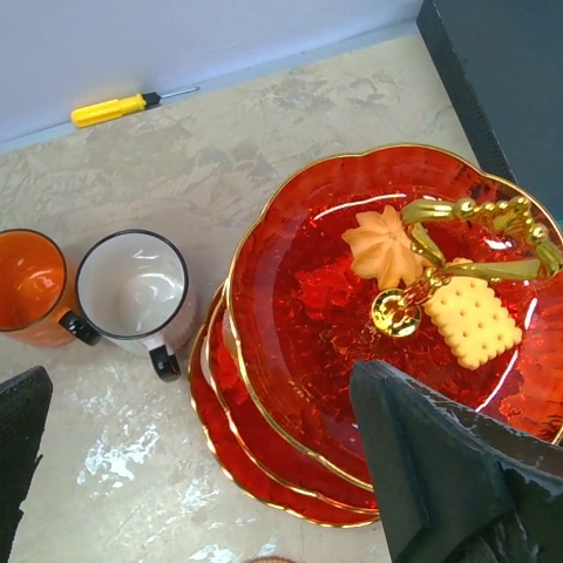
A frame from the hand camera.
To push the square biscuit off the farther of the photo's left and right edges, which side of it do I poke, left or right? right
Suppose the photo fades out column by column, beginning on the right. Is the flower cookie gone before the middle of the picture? yes
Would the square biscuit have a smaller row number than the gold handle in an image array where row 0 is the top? no
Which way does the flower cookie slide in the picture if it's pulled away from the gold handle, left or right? left
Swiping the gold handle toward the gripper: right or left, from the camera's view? left
